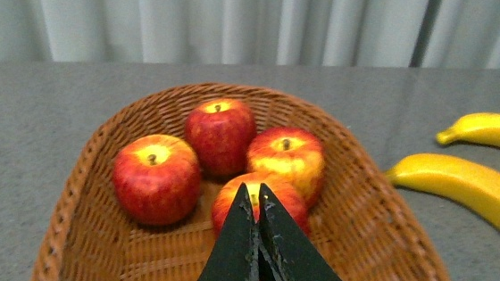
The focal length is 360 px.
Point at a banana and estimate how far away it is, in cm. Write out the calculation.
Pixel: (479, 128)
Endpoints: (467, 141), (468, 114)
Size in the image = √((468 - 467)² + (141 - 114)²) = 27 px
Real size ≈ 3.3 cm
Distance = focal length · real size / size in the image = 360 · 3.3 / 27 = 44.0 cm
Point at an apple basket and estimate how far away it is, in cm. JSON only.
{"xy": [104, 268], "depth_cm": 24.7}
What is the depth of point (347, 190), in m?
0.29
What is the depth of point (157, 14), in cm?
59.3
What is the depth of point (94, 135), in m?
0.32
